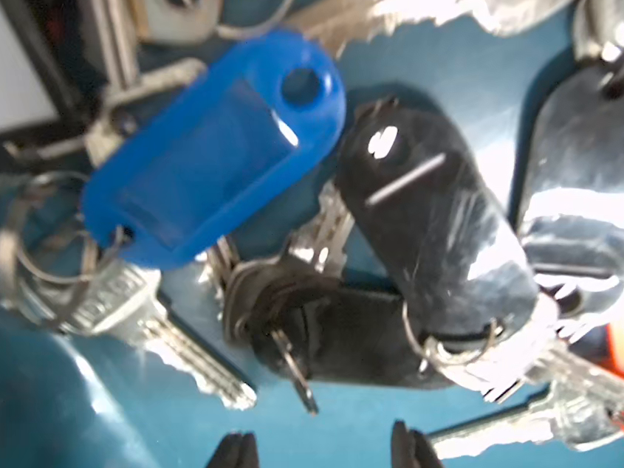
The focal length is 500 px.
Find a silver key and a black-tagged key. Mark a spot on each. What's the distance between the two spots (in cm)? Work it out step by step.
Silver key: pixel (122, 309), depth ≈ 9.3 cm
Black-tagged key: pixel (427, 214), depth ≈ 8.4 cm
Offset across the image ≈ 5.7 cm
Depth offset = 9.3 - 8.4 = 0.9 cm
Straight-line distance = sqrt(offset across the image^2 + depth offset^2) = sqrt(5.7^2 + 0.9^2) = 5.8 cm
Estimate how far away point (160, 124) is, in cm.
7.6
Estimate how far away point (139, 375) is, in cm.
10.4
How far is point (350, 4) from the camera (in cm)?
7.3
